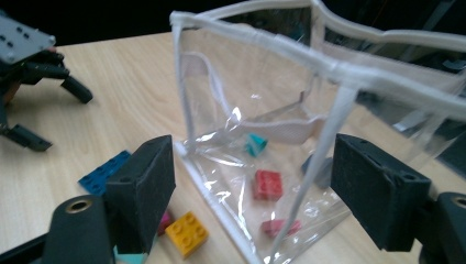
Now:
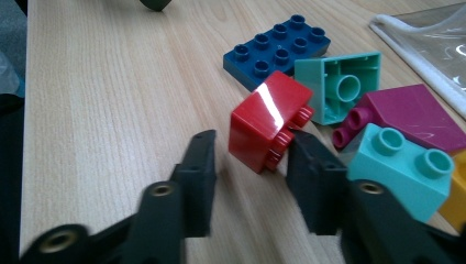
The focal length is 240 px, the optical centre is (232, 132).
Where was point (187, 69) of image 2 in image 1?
[57, 190]
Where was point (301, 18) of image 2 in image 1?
[126, 152]
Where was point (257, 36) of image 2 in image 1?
[97, 168]
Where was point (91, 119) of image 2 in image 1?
out of view
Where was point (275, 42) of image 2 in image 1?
[109, 169]
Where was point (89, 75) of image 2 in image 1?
out of view
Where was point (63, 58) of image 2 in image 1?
out of view
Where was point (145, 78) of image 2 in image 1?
[29, 200]
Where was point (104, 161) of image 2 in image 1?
out of view
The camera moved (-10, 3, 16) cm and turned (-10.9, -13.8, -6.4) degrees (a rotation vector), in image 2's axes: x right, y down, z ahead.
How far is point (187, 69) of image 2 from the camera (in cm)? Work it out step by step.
In image 1: (57, 190)
Lens distortion: small
Corrected for the turn = (57, 190) rotated by (10.9, 13.8, 6.4) degrees = (134, 125)
Disparity in y = 125 - 69 = 56 px
Pixels from centre = 125 - 132 = -7 px
Depth = (focal length · move down - pixels from centre · move ahead) / disparity = (240 · 3 - (-7) · 16) / 56 = (720 - (-112)) / 56 = 832 / 56 = 14.9 cm
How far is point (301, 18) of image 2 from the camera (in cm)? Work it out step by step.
In image 1: (126, 152)
Lens distortion: small
Corrected for the turn = (126, 152) rotated by (10.9, 13.8, 6.4) degrees = (190, 98)
Disparity in x = 190 - 301 = -111 px
Pixels from centre = 190 - 232 = -42 px
Depth = (focal length · move right - pixels from centre · move ahead) / disparity = (240 · (-10) - (-42) · 16) / (-111) = (-2400 - (-672)) / (-111) = -1728 / (-111) = 15.6 cm
